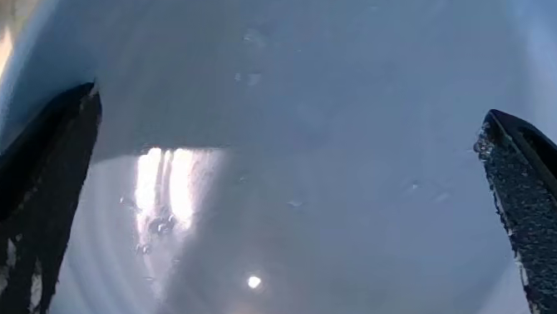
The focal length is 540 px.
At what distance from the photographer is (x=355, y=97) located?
6.26 inches

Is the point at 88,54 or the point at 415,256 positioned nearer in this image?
the point at 88,54

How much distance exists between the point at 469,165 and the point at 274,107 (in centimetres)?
6.8

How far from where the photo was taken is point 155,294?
0.546ft

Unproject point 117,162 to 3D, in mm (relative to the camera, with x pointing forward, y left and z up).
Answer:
(144, 44, -2)

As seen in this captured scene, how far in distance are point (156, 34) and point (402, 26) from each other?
0.069 m

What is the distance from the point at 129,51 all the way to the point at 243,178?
0.051 meters

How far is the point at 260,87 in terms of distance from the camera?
149 mm

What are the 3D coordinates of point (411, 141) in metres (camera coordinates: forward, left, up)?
(0.170, -0.041, 0.005)

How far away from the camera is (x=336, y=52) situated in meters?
0.151

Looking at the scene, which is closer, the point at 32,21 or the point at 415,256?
the point at 32,21

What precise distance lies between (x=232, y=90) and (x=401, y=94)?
0.052 m

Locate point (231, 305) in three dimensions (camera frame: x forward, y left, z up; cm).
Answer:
(17.5, 1.6, -4.8)

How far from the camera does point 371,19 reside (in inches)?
5.88

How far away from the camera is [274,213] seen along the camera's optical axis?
16.7cm

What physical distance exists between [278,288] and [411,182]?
0.180 ft

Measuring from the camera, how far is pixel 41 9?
0.119 meters

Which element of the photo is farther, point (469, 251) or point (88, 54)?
point (469, 251)

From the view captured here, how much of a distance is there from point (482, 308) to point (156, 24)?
0.152 m

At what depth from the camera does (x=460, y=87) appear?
6.54 inches

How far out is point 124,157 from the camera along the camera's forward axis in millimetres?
144
